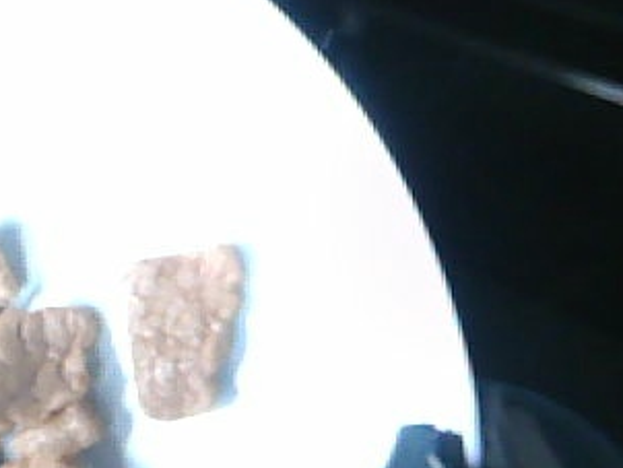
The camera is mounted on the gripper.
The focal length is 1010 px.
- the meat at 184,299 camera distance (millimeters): 140
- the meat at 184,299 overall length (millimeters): 22
